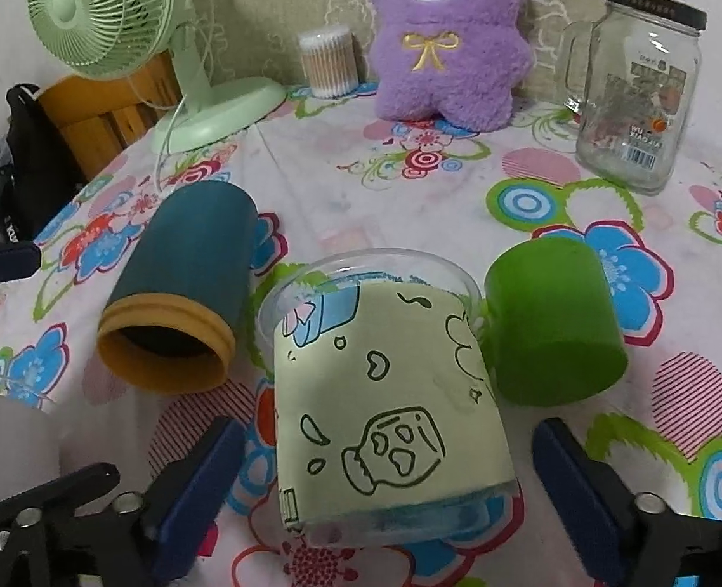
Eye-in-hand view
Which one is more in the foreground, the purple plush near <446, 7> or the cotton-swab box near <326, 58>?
the purple plush
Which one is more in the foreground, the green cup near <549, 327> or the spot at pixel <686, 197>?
the green cup near <549, 327>
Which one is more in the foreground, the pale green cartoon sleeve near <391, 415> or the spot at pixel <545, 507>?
the pale green cartoon sleeve near <391, 415>
